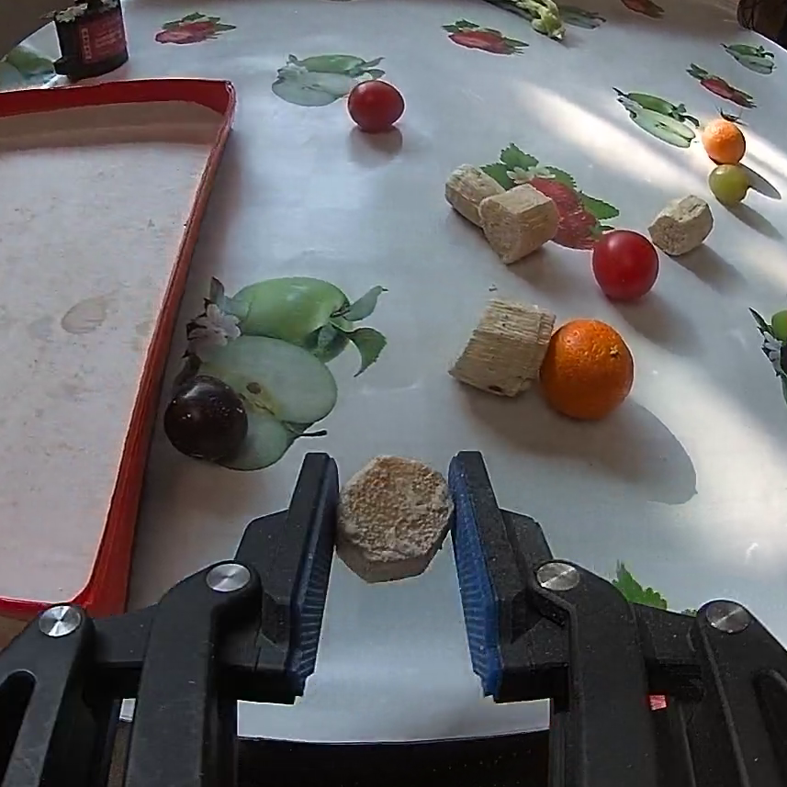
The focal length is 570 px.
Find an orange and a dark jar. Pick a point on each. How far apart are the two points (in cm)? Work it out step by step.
Orange: pixel (590, 361), depth ≈ 18.9 cm
Dark jar: pixel (89, 29), depth ≈ 35.6 cm
Offset across the image ≈ 39.1 cm
Depth offset = 35.6 − 18.9 = 16.7 cm
Distance = √(offset across the image² + depth offset²) = √(39.1² + 16.7²) = 42.5 cm
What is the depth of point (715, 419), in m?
0.211
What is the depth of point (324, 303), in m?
0.236
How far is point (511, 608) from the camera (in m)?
0.073
